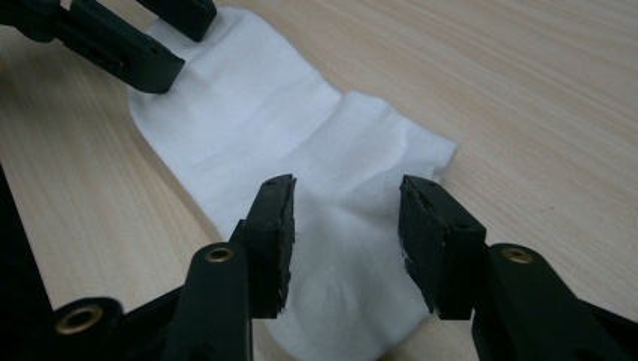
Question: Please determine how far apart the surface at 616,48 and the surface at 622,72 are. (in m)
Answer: 0.017 meters

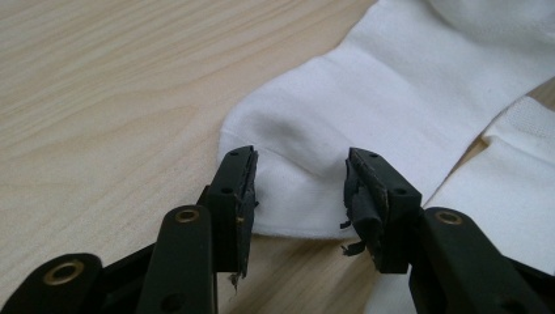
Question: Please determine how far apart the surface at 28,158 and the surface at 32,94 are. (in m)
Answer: 0.034 meters

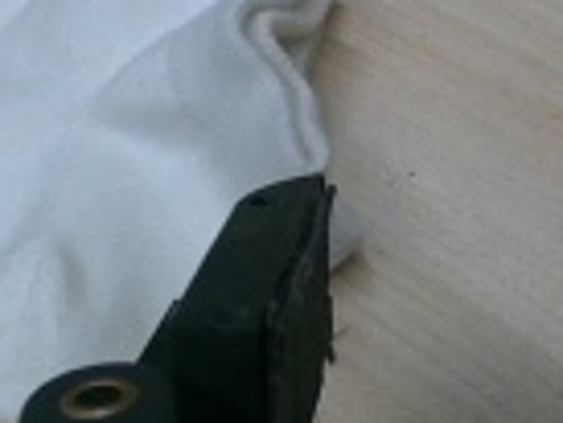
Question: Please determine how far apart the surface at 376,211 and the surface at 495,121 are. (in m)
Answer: 0.026 meters

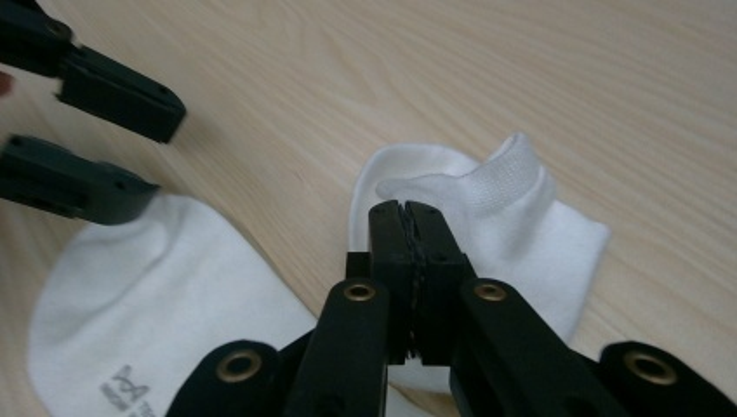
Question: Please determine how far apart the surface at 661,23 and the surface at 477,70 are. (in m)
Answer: 0.131 meters

